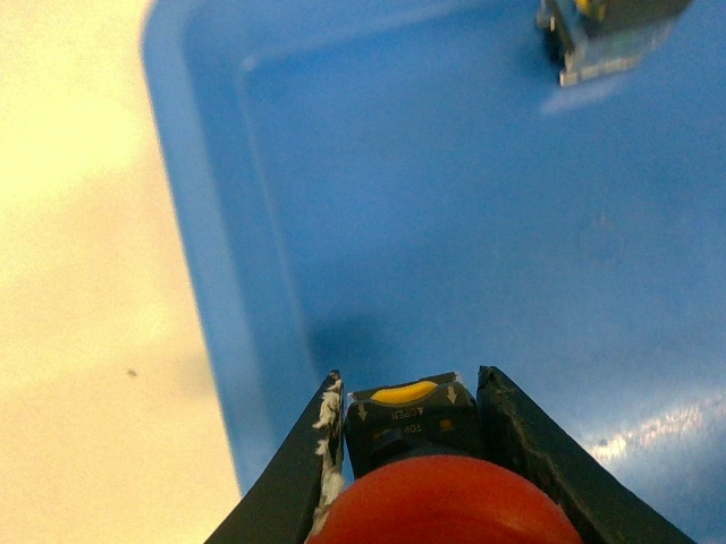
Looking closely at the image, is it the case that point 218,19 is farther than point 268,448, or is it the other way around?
point 218,19

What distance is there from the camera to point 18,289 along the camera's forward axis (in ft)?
0.574

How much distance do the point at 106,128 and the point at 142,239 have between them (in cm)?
5.2

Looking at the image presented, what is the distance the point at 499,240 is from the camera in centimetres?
16.5

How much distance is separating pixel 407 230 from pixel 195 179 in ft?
0.247

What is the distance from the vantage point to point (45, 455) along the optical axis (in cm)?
16.5

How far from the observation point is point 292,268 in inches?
6.36

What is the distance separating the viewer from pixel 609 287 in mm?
162

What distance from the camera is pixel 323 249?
16.4 centimetres

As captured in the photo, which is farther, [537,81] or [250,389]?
[537,81]

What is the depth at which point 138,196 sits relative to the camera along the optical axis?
181mm

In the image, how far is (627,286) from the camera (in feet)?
0.533

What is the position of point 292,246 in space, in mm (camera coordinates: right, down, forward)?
(-29, -13, 163)

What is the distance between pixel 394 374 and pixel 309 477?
0.297 ft

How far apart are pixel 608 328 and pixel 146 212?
0.178 metres

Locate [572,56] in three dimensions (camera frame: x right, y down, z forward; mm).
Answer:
(71, -82, 164)

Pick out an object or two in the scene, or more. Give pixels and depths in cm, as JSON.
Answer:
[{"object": "shallow blue tray", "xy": [454, 203], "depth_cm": 16.8}, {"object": "red button", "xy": [442, 503], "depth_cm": 5.8}]

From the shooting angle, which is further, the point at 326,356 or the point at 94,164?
the point at 94,164
